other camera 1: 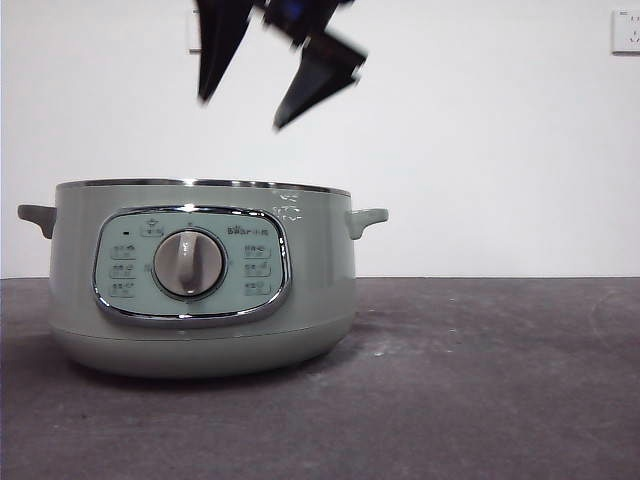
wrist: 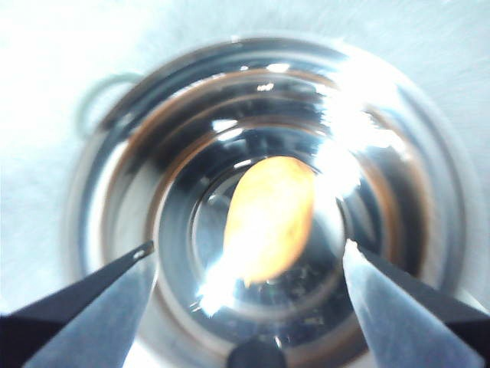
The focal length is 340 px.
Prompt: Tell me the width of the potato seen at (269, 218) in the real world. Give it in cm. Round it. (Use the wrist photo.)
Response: 6 cm.

